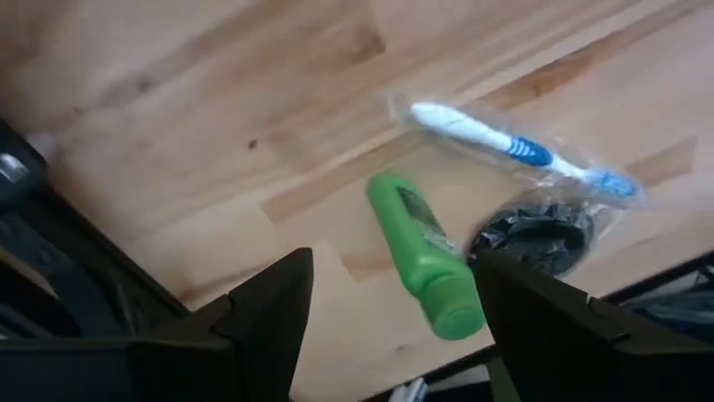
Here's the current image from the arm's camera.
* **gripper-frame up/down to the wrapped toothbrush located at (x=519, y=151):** Up 1.4 cm.
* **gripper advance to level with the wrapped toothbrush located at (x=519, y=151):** 10.5 cm.
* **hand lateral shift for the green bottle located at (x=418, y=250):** Right 1.4 cm.
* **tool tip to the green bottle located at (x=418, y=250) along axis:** 3.7 cm.
